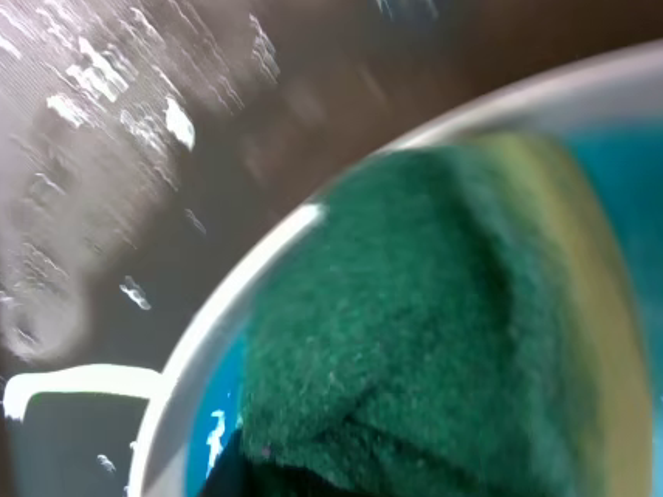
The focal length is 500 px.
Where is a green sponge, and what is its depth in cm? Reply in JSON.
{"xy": [423, 381], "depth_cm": 8.5}
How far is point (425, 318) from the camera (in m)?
0.084
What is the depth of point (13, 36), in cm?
8.8
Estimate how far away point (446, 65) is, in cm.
8.3
